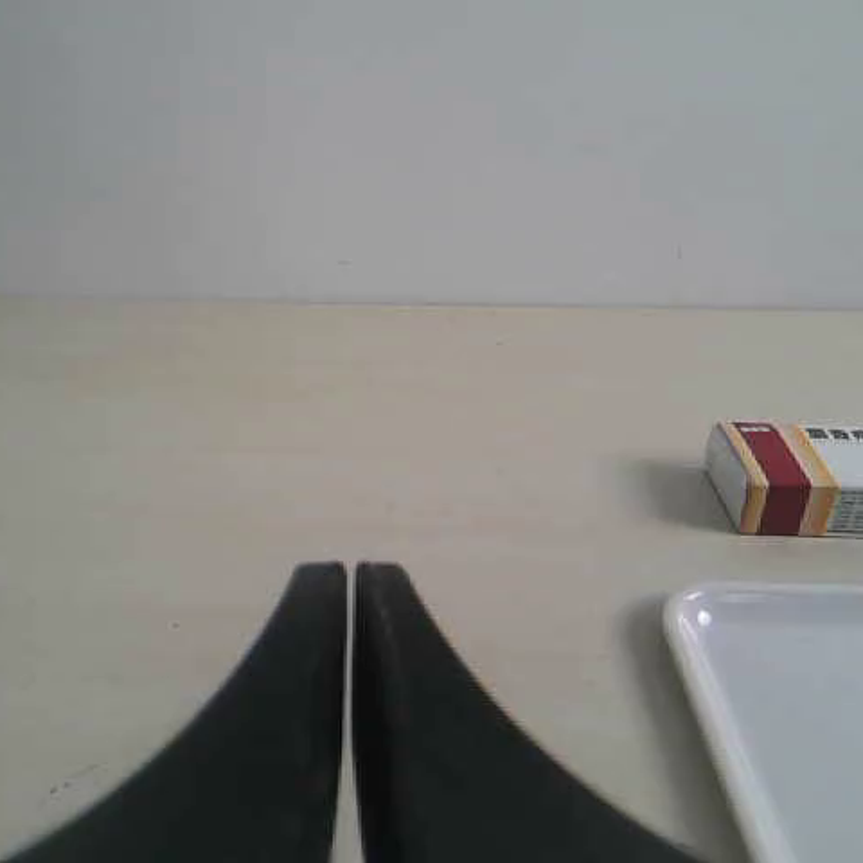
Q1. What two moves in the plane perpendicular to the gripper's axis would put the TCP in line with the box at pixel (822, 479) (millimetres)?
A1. 228 millimetres to the right, then 120 millimetres down.

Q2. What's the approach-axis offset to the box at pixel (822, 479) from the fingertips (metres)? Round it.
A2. 0.29 metres.

